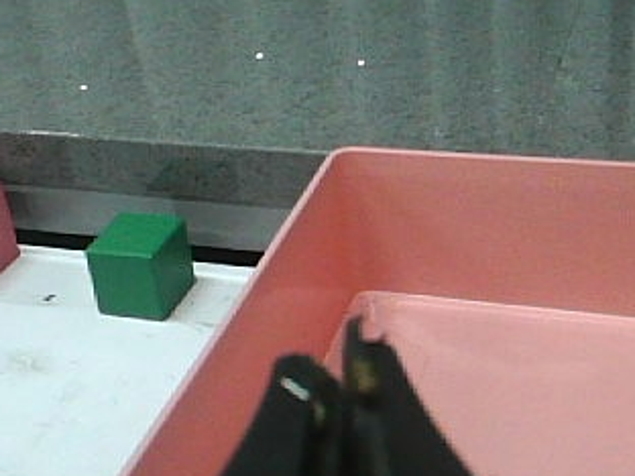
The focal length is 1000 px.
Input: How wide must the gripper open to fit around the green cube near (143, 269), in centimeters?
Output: ~6.6 centimeters
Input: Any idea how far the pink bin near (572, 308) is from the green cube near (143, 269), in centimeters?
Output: ~26.4 centimeters
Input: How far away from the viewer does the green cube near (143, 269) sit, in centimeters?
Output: ~62.5 centimeters
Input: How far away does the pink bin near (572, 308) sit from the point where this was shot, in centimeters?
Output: ~60.5 centimeters
